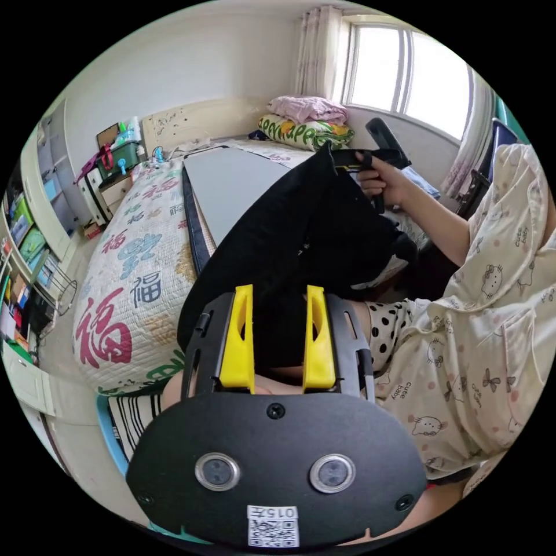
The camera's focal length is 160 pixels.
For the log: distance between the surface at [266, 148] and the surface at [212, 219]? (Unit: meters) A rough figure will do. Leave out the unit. 1.55
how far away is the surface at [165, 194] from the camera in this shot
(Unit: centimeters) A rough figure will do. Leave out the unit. 74
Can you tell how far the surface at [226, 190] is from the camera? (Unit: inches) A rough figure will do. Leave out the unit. 26
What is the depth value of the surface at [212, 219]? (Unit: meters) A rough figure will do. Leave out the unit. 0.52
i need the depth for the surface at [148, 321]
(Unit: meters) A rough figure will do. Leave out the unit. 0.33
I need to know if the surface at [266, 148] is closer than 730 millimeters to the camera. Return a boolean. False
